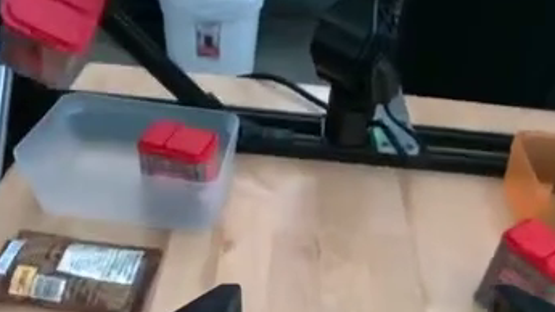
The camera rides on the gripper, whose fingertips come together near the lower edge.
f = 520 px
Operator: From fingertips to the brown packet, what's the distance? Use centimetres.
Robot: ~38.8 cm
